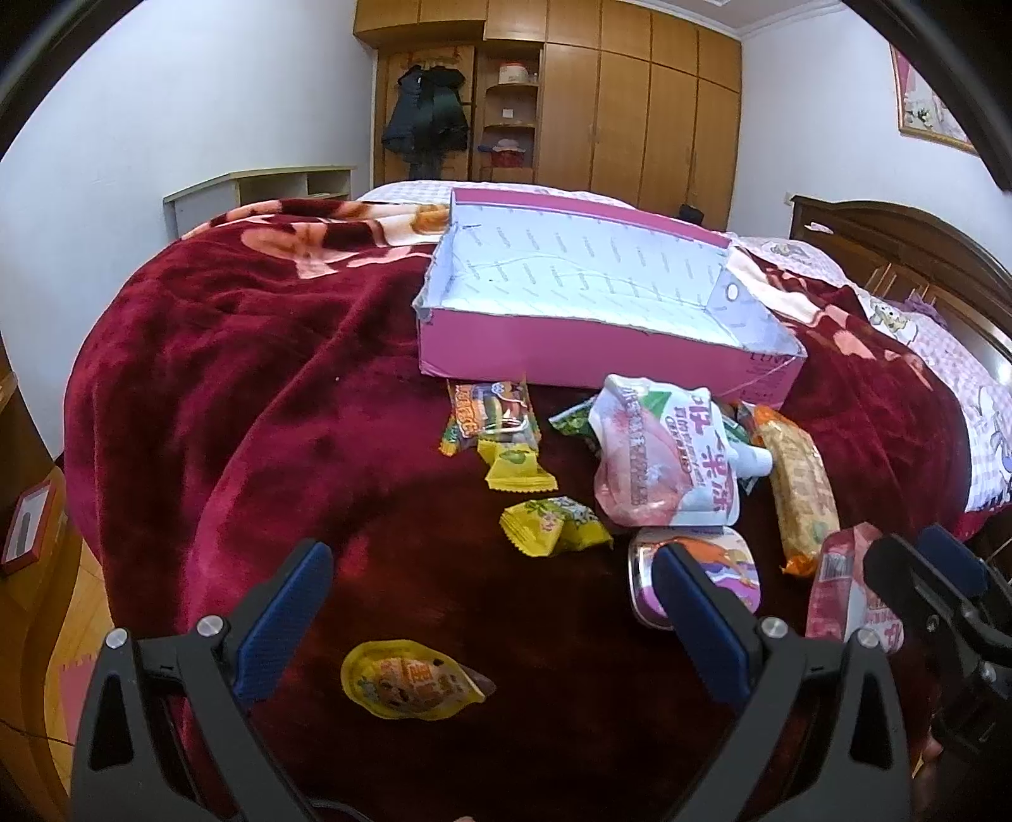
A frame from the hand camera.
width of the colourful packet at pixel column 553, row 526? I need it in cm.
Approximately 2.3 centimetres.
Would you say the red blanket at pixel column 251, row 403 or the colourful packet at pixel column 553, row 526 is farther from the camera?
The more distant is the red blanket.
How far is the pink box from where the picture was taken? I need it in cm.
Approximately 34.4 centimetres.
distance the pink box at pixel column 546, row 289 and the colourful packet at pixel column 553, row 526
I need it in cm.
About 26.3 centimetres.
